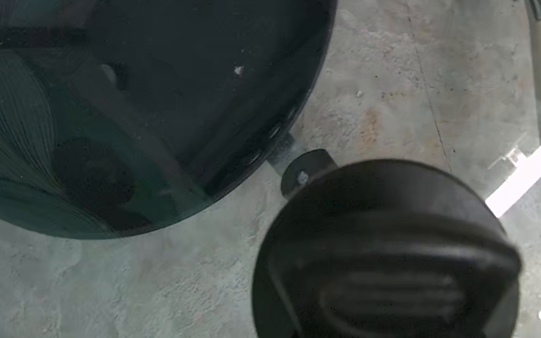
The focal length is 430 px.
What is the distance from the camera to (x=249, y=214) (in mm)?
369

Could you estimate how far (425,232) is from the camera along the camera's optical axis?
0.07 m

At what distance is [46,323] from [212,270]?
15.0 centimetres

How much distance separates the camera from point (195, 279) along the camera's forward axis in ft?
1.28

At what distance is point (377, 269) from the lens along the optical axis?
6.9 centimetres

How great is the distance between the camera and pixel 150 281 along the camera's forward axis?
1.324 ft

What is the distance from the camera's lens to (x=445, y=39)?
0.986ft

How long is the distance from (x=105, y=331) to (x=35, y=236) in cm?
9.5

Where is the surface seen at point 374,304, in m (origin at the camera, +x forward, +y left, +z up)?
(0.072, -0.018, -0.021)

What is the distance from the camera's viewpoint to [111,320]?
0.42m

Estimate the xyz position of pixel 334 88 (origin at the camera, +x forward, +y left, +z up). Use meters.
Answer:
(0.334, -0.052, 0.059)

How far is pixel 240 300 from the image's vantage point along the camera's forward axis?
379 mm

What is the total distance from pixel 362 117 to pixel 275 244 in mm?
264

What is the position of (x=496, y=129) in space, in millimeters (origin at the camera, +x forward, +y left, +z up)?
(296, -172, 25)

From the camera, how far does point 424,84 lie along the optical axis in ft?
1.02
